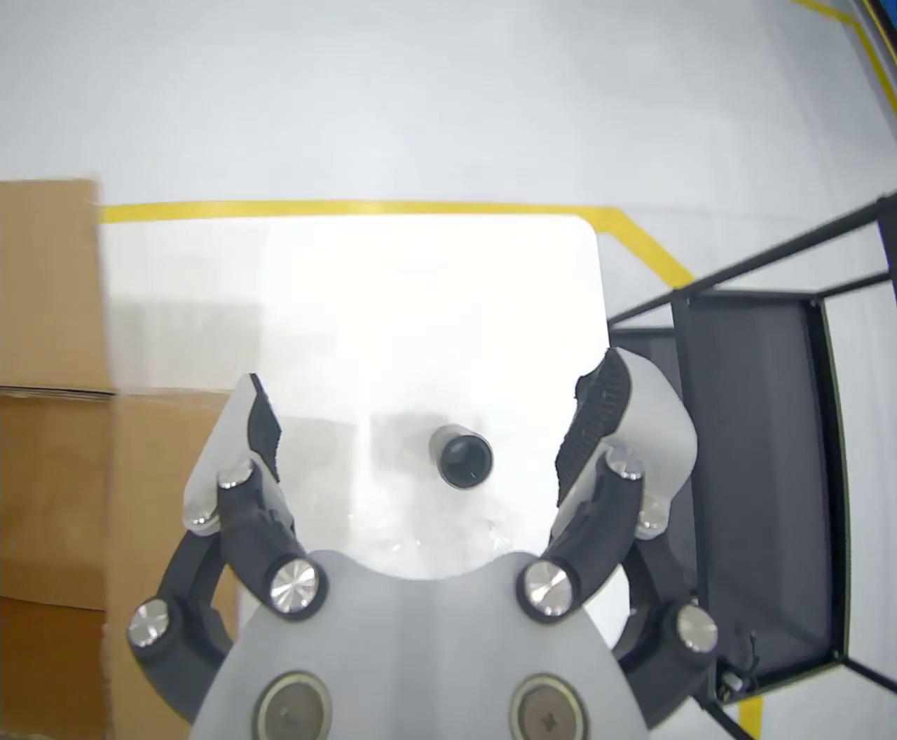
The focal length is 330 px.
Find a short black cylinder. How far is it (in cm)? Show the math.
Pixel: (464, 460)
Edges: (440, 475), (480, 436)
Size in pixels = sqrt((480 - 440)**2 + (475 - 436)**2) = 56 px
Physical size ~ 5.1 cm
Depth = focal length * physical size / size in pixels = 330 * 5.1 / 56 = 30.1 cm
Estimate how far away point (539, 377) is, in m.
0.383
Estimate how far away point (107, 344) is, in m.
0.179
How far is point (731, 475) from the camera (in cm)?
60.1
